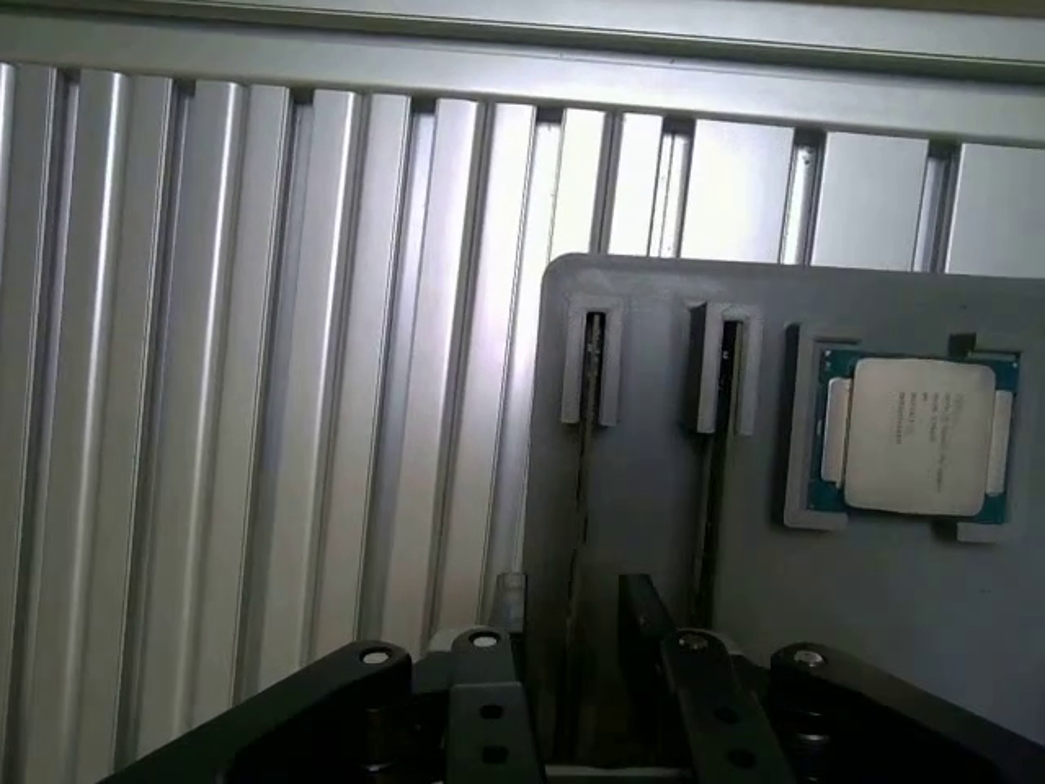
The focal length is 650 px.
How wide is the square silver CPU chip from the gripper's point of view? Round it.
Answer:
4 cm.
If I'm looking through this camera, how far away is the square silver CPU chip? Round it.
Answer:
17 cm.
